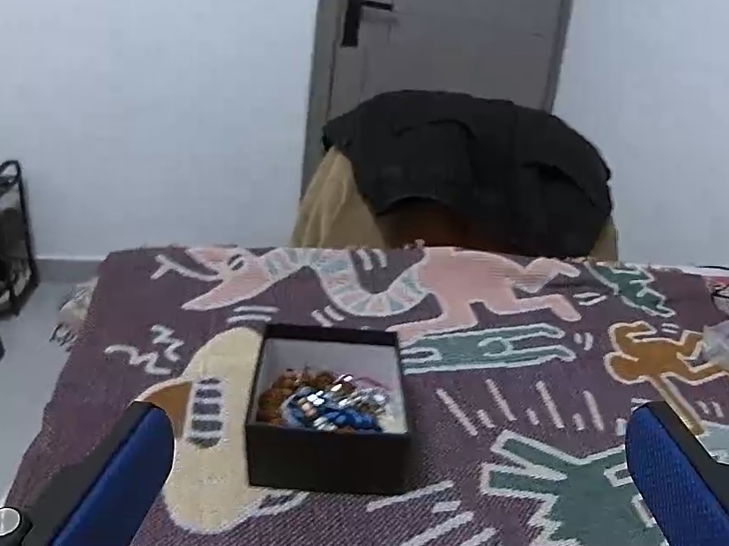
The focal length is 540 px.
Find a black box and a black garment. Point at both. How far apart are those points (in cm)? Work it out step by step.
Black box: at (281, 455), depth ~ 31.7 cm
Black garment: at (511, 169), depth ~ 86.5 cm
Difference in the image plane ~ 36.5 cm
Depth difference = 86.5 - 31.7 = 54.8 cm
Distance = sqrt(difference in the image plane**2 + depth difference**2) = sqrt(36.5**2 + 54.8**2) = 65.8 cm
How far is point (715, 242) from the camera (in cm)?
117.5
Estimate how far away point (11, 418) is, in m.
1.16
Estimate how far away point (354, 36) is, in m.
1.69
